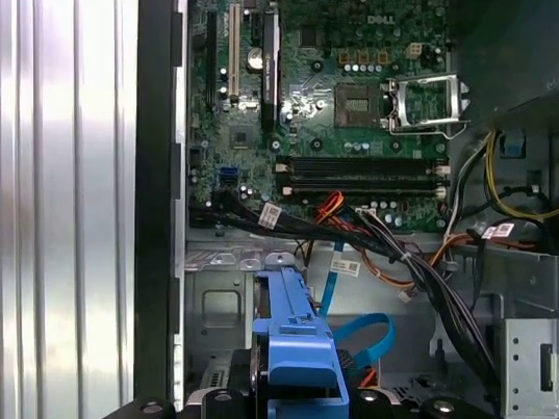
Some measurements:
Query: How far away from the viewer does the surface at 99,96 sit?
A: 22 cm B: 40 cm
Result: B
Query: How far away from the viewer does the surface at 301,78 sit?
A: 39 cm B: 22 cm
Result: A
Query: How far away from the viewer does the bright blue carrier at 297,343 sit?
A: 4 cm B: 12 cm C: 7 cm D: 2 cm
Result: B
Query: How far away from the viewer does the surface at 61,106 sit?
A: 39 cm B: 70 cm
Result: A
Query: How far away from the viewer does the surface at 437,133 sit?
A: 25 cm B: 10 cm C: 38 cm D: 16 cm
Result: C
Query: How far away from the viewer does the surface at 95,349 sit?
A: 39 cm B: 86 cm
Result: A
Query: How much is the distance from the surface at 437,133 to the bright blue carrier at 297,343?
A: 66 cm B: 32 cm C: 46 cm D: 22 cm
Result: B
